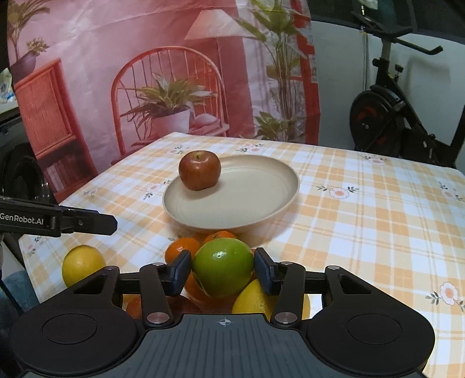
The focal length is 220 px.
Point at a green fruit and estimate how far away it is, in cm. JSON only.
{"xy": [223, 263], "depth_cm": 12.5}
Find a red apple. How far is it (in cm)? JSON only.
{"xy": [199, 168], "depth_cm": 31.8}
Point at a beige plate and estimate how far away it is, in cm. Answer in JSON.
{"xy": [255, 188], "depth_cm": 32.6}
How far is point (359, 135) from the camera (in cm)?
117.3
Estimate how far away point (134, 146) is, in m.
0.71
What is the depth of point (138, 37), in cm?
51.8
